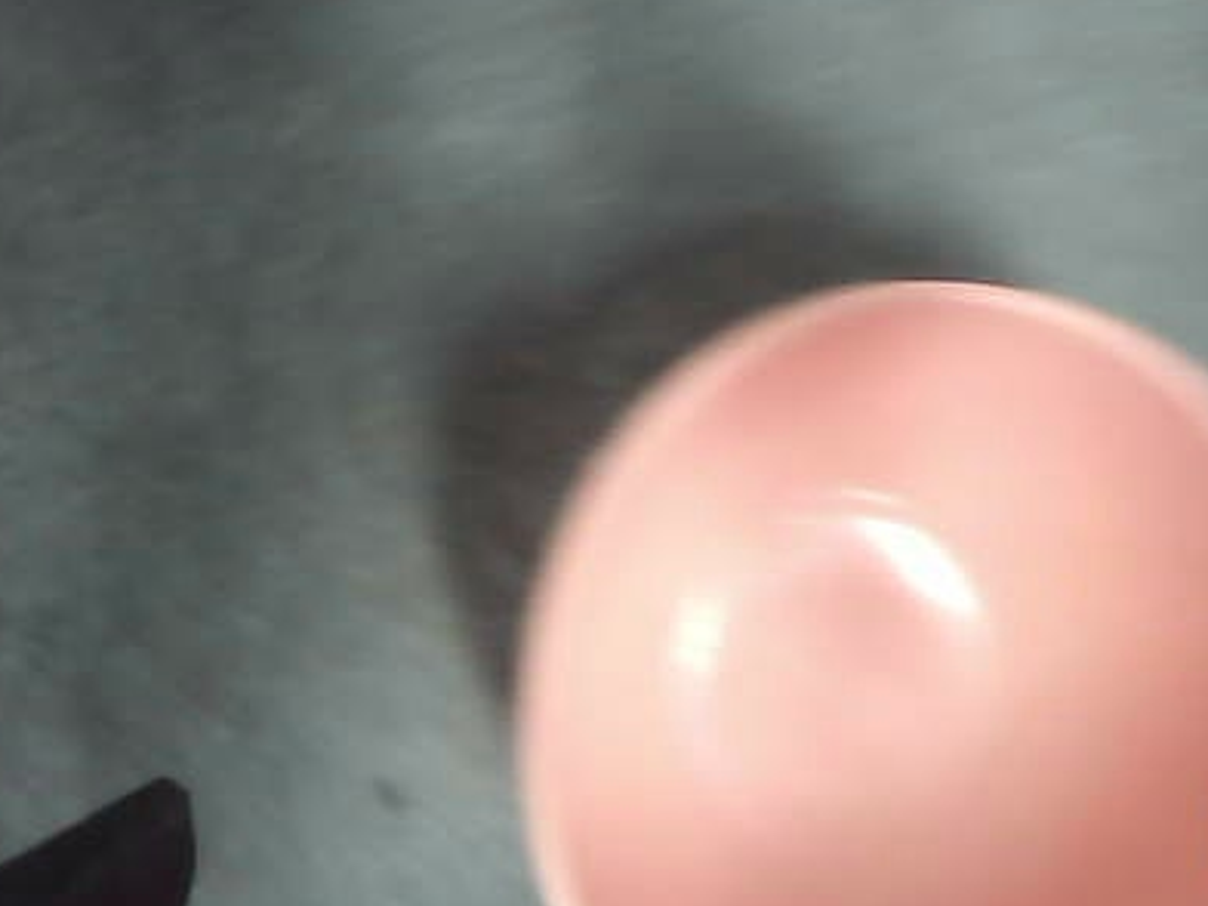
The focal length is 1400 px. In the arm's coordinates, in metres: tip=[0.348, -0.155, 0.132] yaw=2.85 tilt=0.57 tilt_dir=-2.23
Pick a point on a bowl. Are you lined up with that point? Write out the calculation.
Bowl: pixel (926, 728)
Spot straight below the gripper: (609, 780)
Gap right in the picture ≈ 0.060 m
Gap up in the picture ≈ 0.006 m
Picture right, in the arm's axes = (cos(yaw), sin(yaw)) = (cos(2.85), sin(2.85)) = (-0.958, 0.287)
Picture up, in the arm's axes = (-sin(yaw), cos(yaw)) = (-0.287, -0.958)
Move = gap right × picture right + gap up × picture up = 0.060 × (-0.958, 0.287) + 0.006 × (-0.287, -0.958) = (-0.059, 0.011) m
Target = tip + move = (0.348, -0.155) + (-0.059, 0.011) = (0.289, -0.144) m
Distance to move = √((-0.059)² + 0.011²) = 0.060 m
Lined up (within 0.02 m)? 0.060 ≥ 0.02, so no
